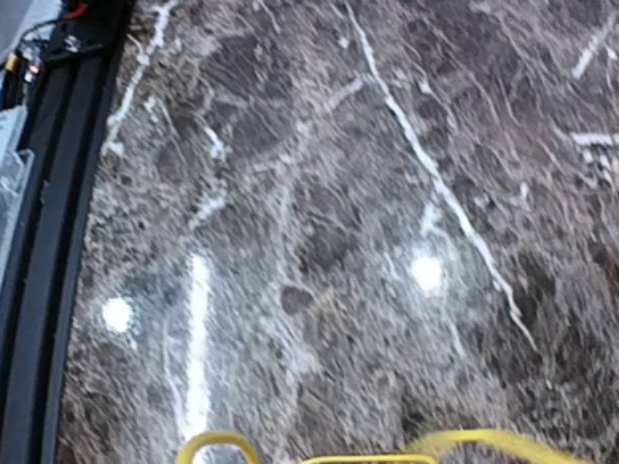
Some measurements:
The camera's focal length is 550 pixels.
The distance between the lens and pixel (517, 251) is 10.5 in.
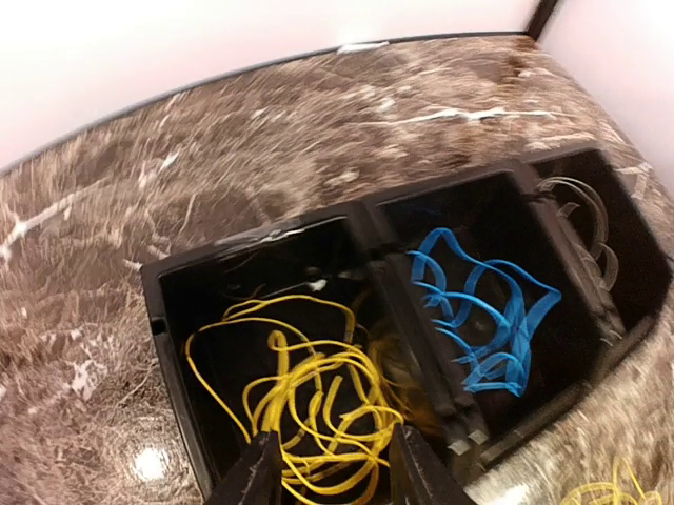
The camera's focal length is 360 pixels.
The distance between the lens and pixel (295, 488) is 7.4 in.
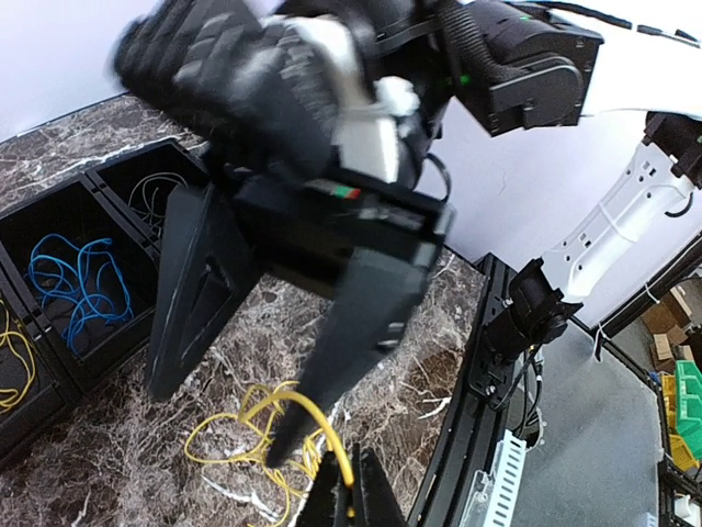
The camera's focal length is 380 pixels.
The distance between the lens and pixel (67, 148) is 16.7 in.
